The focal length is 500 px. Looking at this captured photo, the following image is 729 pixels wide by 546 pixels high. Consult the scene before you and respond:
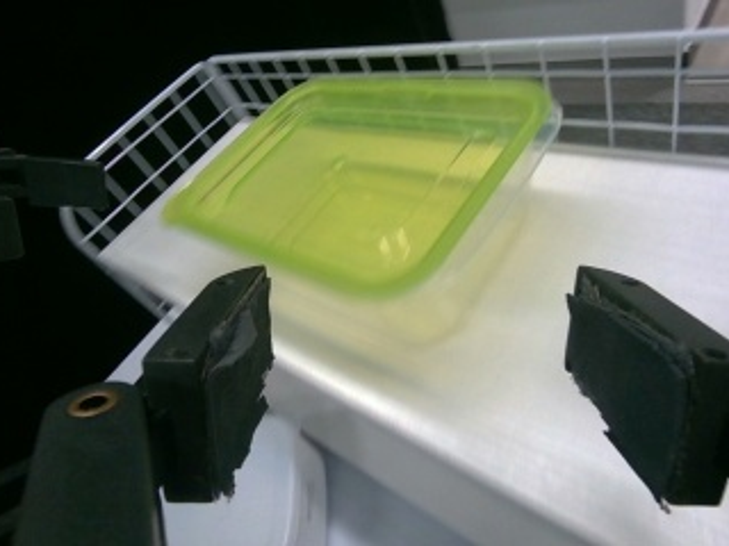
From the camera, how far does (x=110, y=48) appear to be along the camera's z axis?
1065 mm

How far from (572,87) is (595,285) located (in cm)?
184.3

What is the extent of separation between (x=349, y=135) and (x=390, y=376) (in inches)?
5.27

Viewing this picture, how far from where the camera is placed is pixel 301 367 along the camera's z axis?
0.676 feet

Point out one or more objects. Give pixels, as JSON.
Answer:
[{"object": "tub", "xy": [363, 180]}]

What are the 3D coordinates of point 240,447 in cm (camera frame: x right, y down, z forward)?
(-2.0, 2.8, 8.1)

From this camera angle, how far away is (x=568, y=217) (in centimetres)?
20.3

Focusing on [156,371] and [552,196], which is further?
[552,196]

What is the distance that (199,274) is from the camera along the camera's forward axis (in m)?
0.281

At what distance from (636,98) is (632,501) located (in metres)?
1.638

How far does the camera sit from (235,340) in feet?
0.269

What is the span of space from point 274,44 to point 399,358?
1.344m

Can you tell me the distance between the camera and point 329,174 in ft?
0.813

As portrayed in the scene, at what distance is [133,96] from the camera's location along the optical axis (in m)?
1.134

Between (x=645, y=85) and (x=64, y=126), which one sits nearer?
(x=64, y=126)

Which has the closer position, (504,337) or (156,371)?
(156,371)

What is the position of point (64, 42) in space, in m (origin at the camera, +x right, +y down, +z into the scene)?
(-0.601, -0.465, 1.003)

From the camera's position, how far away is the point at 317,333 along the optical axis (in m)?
0.214
